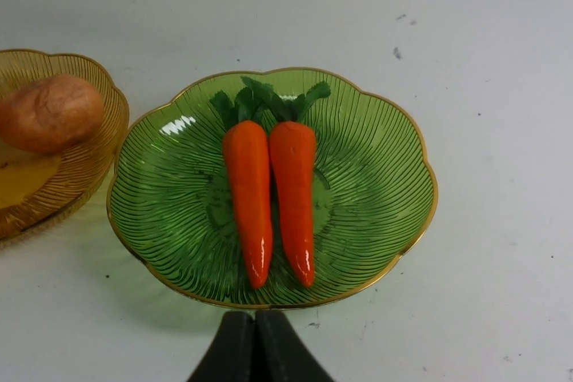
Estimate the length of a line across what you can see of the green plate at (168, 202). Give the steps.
True size ≈ 24.9 cm
Edge pixels: (107, 201), (434, 177)
Size in the image = √((434 − 107)² + (201 − 177)²) = 328 px
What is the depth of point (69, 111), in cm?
43.9
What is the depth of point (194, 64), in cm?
56.8
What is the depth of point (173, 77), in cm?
55.8
